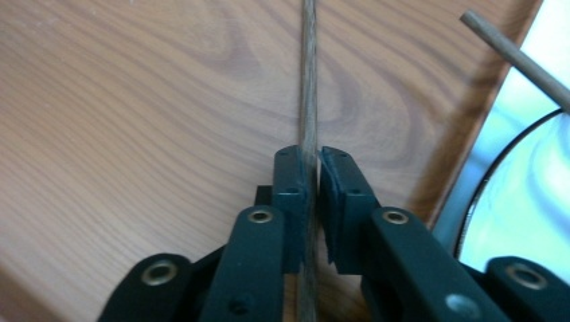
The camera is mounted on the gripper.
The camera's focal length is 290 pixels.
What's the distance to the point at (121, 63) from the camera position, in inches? 4.8 in
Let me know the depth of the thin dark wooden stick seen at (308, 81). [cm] 12.5 cm
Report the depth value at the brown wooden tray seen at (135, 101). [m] 0.118 m
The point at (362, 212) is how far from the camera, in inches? 3.0 in
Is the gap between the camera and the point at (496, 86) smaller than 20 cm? yes
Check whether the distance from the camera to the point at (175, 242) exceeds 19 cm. no
